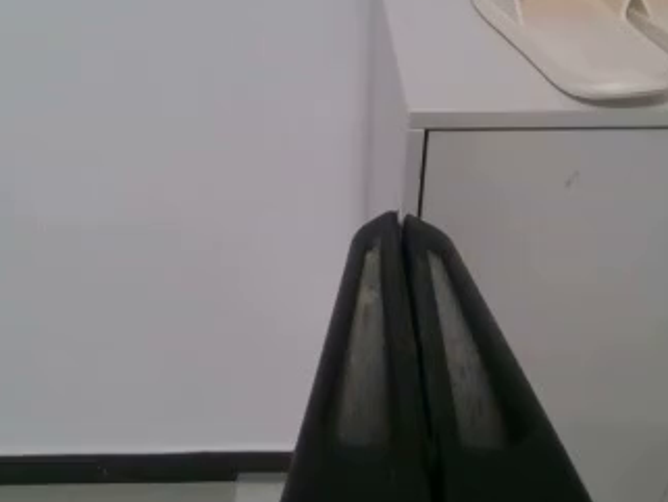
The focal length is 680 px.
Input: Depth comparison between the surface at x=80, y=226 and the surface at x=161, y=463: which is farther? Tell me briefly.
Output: The surface at x=161, y=463, by depth.
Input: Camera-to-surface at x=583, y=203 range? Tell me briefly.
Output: Somewhere near 13.5 inches.
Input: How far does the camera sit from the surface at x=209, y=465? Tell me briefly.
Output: Estimated at 34.2 inches.
